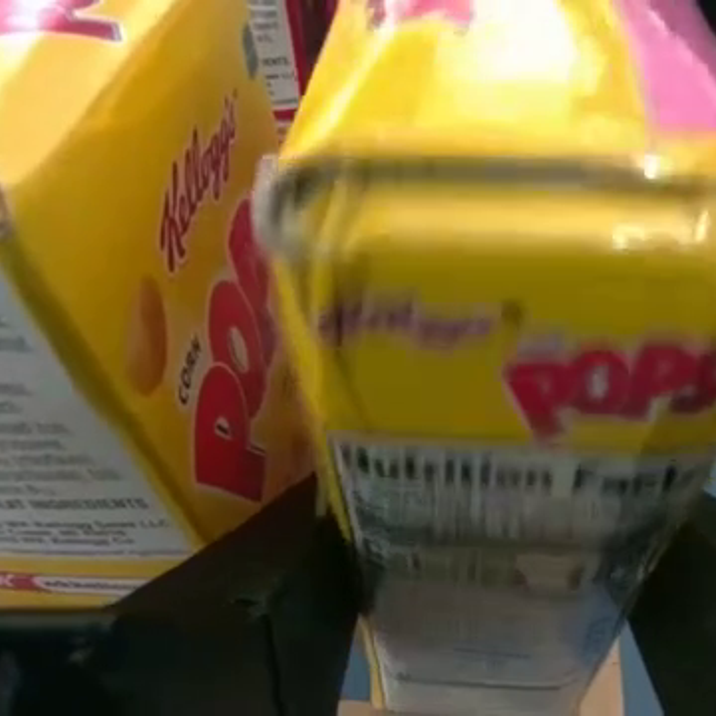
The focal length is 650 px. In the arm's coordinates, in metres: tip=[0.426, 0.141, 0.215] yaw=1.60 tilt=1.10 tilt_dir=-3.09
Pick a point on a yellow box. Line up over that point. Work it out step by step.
Yellow box: pixel (551, 378)
Going straight down, the gripper lands at: (487, 476)
Error right in the picture ≈ 0.002 m
Error up in the picture ≈ -0.028 m, after correcting for the viewing angle (in raw pixels, the point is above the landing spot)
Picture right, in the arm's axes = (cos(yaw), sin(yaw)) = (cos(1.60), sin(1.60)) = (-0.029, 1.000)
Picture up, in the arm's axes = (-sin(yaw), cos(yaw)) = (-1.000, -0.029)
Move = error right · picture right + error up · picture up = 0.002 · (-0.029, 1.000) + (-0.028) · (-1.000, -0.029) = (0.028, 0.003) m
New position = tip + move = (0.426, 0.141) + (0.028, 0.003) = (0.454, 0.144) m
Distance to move = √(0.028² + 0.003²) = 0.028 m
Lined up to begin with (within 0.02 m)? 0.028 ≥ 0.02, so no
